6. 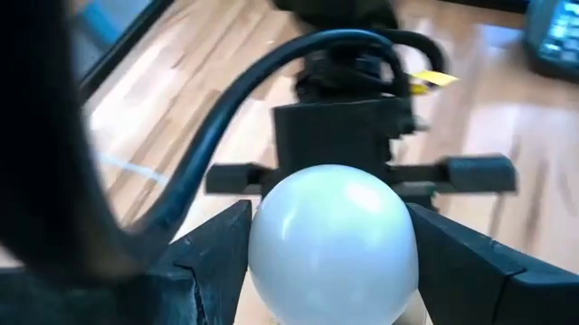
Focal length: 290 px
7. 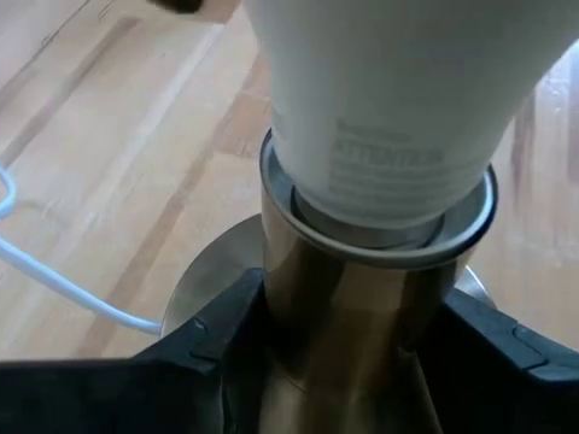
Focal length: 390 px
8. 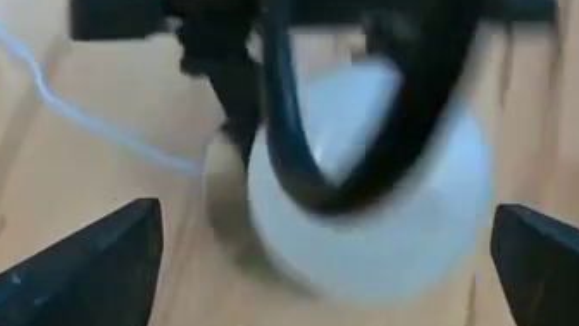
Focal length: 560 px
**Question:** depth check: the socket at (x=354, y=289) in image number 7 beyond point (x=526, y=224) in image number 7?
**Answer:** no

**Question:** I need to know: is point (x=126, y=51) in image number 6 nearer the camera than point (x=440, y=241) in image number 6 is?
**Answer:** no

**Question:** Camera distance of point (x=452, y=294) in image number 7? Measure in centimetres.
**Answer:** 8.5 cm from the camera.

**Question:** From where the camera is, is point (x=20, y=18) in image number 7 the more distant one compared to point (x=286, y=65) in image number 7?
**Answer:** yes

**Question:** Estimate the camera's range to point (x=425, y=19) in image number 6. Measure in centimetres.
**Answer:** I'd say 41.6 cm.

